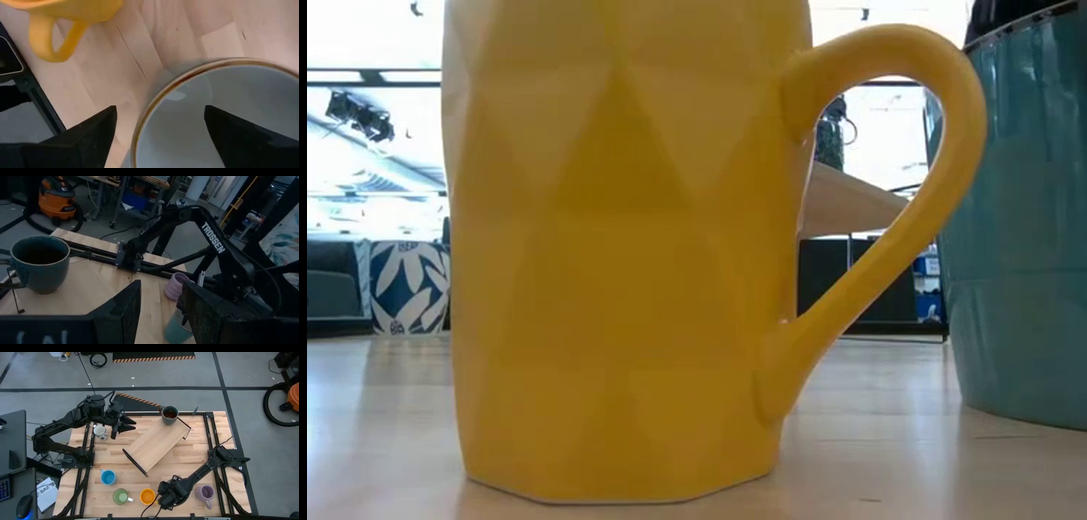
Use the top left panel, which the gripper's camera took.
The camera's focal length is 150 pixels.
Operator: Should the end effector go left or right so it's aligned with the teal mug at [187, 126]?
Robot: right
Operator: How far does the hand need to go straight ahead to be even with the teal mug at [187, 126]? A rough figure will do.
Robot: 0.06 m
